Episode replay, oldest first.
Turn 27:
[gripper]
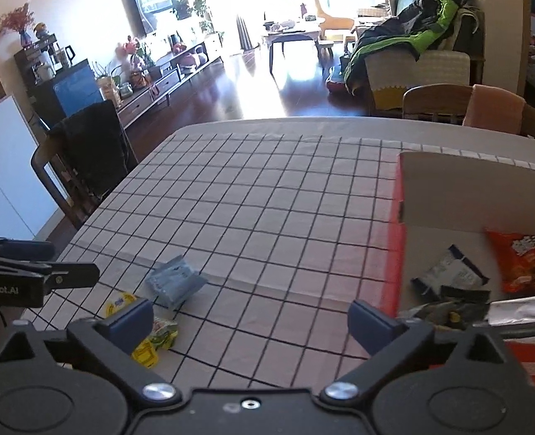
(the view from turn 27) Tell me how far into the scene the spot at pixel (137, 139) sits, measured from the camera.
It's about 261 cm away.

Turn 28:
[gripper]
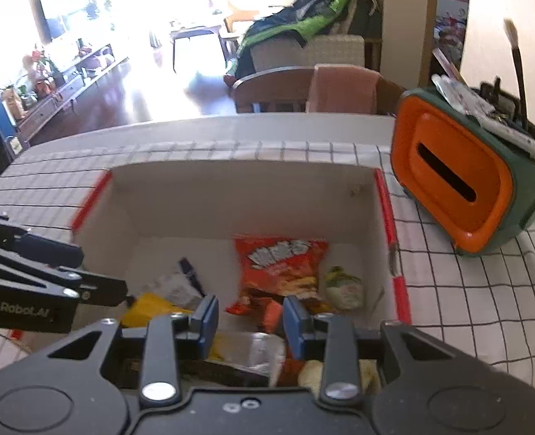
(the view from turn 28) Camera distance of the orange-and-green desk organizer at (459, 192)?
Looks like 29 cm.

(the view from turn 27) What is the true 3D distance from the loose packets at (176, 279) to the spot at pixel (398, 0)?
About 463 cm.

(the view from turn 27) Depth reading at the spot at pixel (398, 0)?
That's 323 cm.

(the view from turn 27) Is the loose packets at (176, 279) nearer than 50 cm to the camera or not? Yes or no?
yes

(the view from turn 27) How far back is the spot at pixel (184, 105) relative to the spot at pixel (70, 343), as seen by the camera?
That's about 305 cm.

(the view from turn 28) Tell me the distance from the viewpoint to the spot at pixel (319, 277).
31 cm or so.

